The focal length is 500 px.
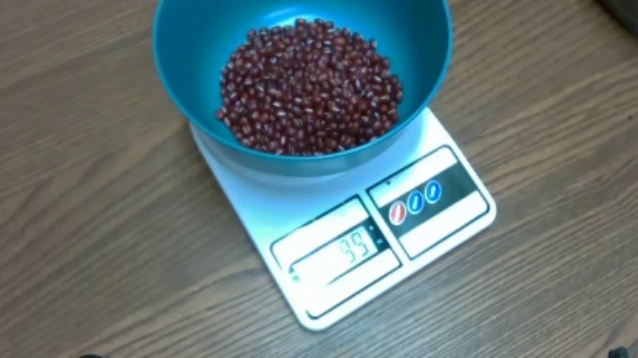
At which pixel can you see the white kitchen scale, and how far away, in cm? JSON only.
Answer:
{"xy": [373, 239], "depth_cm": 32.4}

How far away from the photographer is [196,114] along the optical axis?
11.84 inches

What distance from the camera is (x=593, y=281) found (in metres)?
0.324

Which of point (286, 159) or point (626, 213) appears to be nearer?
point (286, 159)

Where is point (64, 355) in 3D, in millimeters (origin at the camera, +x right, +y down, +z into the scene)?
(-159, 111, 320)

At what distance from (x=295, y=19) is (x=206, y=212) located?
0.151 meters

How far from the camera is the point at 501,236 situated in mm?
339

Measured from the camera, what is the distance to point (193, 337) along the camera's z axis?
12.64 inches

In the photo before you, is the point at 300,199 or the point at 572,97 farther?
the point at 572,97

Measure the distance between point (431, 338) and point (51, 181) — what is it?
28.5cm

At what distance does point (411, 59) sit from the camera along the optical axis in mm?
336

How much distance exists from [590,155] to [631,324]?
0.413 feet

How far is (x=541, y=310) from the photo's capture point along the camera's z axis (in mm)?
318

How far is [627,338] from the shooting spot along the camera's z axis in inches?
12.11

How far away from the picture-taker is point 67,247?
1.145ft

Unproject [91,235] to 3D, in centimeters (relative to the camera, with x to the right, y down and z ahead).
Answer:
(-15.4, 3.9, 35.2)

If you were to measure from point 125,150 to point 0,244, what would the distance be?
0.335 ft

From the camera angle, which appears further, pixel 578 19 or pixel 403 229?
pixel 578 19
